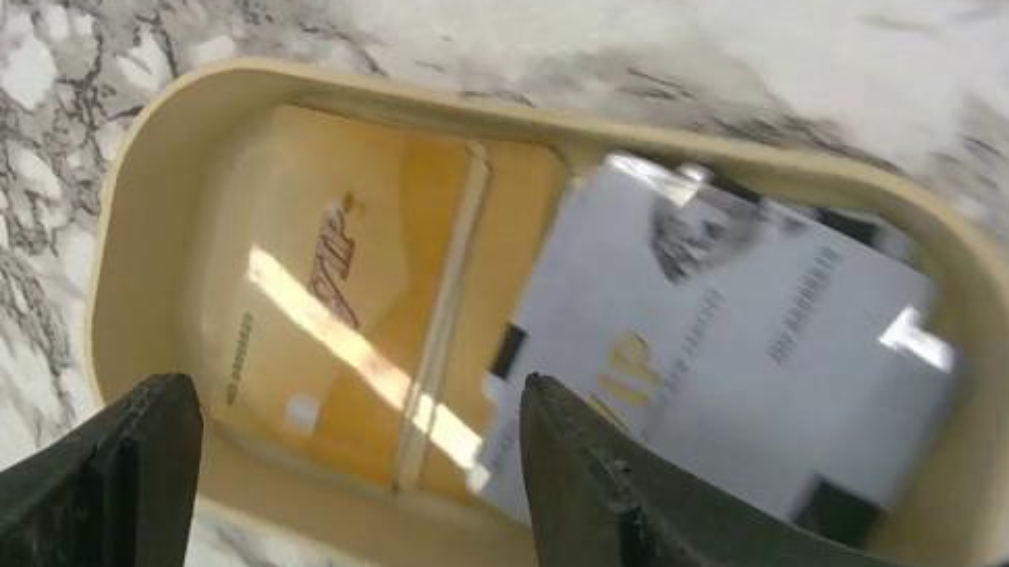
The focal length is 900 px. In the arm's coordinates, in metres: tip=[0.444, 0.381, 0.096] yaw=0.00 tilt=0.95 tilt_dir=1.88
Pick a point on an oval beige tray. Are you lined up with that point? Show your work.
Oval beige tray: at (457, 549)
Going straight down, the gripper lands at: (478, 362)
Gap right in the image: about -0.002 m
Gap up in the image: about -0.041 m
Image right, in the arm's axes = (cos(yaw), sin(yaw)) = (cos(0.00), sin(0.00)) = (1.000, 0.000)
Image up, in the arm's axes = (-sin(yaw), cos(yaw)) = (0.000, 1.000)
Move = gap right * image right + gap up * image up = -0.002 * (1.000, 0.000) + (-0.041) * (0.000, 1.000) = (-0.002, -0.041) m
Target = tip + move = (0.444, 0.381) + (-0.002, -0.041) = (0.442, 0.340) m
Distance to move = sqrt((-0.002)^2 + (-0.041)^2) = 0.041 m
Lined up (within 0.02 m)? 0.041 >= 0.02, so no
